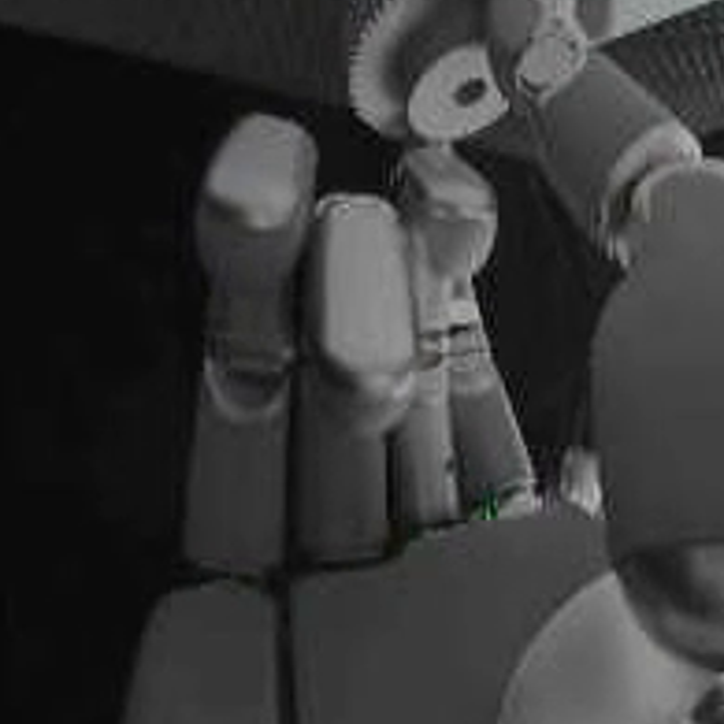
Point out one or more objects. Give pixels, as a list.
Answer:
- toothed gear [436,35]

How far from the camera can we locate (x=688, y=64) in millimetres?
302

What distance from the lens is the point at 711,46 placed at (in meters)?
0.268

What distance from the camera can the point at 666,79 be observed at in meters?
0.336

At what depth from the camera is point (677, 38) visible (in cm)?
25.9
